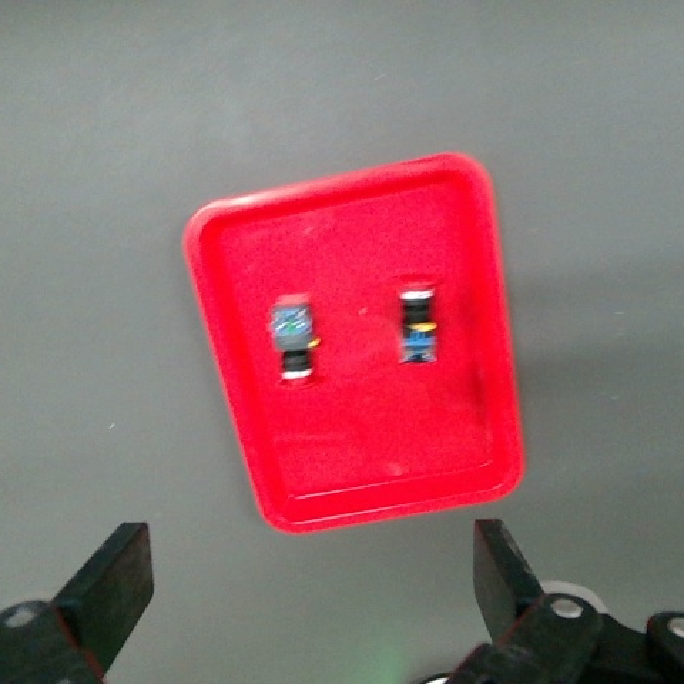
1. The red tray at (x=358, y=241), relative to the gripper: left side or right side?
Right.
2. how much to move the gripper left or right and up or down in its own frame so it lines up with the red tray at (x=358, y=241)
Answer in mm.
18 millimetres right, 129 millimetres up.
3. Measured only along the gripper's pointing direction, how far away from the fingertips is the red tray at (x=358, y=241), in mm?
349 millimetres.
